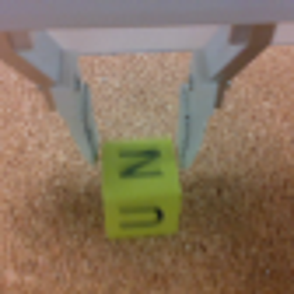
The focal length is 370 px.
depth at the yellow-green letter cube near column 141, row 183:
161 millimetres.
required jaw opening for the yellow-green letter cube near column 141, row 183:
33 millimetres.
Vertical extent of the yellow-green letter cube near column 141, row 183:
41 millimetres.
